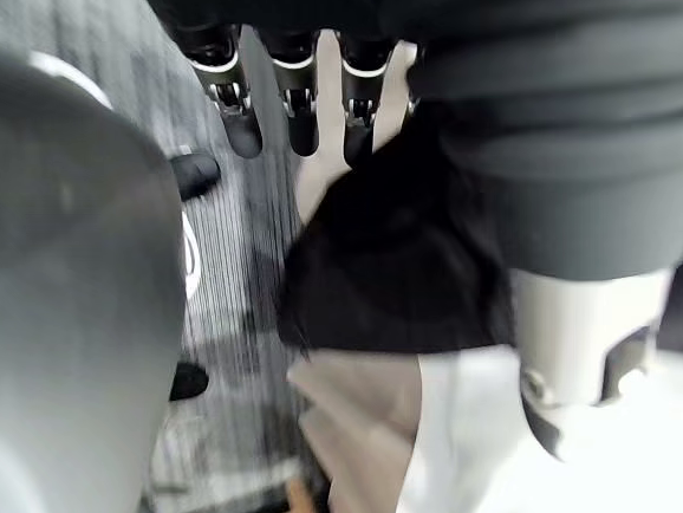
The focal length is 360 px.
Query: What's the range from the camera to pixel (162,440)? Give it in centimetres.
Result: 66.9 cm or so.
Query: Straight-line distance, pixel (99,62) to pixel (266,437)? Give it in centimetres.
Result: About 72.8 cm apart.
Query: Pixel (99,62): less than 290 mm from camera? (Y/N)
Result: N.
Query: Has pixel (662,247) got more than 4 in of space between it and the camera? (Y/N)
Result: N.
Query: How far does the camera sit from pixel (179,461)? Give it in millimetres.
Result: It's about 685 mm away.
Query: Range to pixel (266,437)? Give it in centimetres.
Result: 73.9 cm or so.
